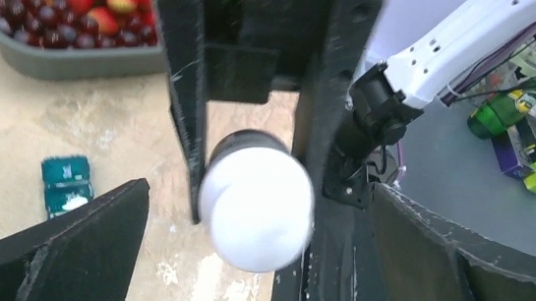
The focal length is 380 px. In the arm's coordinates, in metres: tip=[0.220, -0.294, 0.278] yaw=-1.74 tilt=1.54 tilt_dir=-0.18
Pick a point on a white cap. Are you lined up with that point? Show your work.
White cap: at (256, 203)
Going straight down, the gripper lands at: (257, 191)
Gap right in the picture ≈ -0.001 m
Gap up in the picture ≈ -0.005 m
Picture right, in the arm's axes = (cos(yaw), sin(yaw)) = (cos(-1.74), sin(-1.74)) = (-0.168, -0.986)
Picture up, in the arm's axes = (-sin(yaw), cos(yaw)) = (0.986, -0.168)
Move = gap right * picture right + gap up * picture up = -0.001 * (-0.168, -0.986) + (-0.005) * (0.986, -0.168) = (-0.005, 0.002) m
New position = tip + move = (0.220, -0.294) + (-0.005, 0.002) = (0.215, -0.292) m
Length of the move = sqrt((-0.005)^2 + 0.002^2) = 0.005 m
Lined up (within 0.02 m)? 0.005 < 0.02, so yes
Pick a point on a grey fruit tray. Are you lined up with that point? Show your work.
Grey fruit tray: at (48, 65)
Going straight down, the gripper lands at: (257, 191)
Gap right in the picture ≈ -0.156 m
Gap up in the picture ≈ 0.231 m
Picture right, in the arm's axes = (cos(yaw), sin(yaw)) = (cos(-1.74), sin(-1.74)) = (-0.168, -0.986)
Picture up, in the arm's axes = (-sin(yaw), cos(yaw)) = (0.986, -0.168)
Move = gap right * picture right + gap up * picture up = -0.156 * (-0.168, -0.986) + 0.231 * (0.986, -0.168) = (0.254, 0.115) m
New position = tip + move = (0.220, -0.294) + (0.254, 0.115) = (0.474, -0.179) m
Length of the move = sqrt(0.254^2 + 0.115^2) = 0.279 m
Lined up (within 0.02 m)? 0.279 >= 0.02, so no
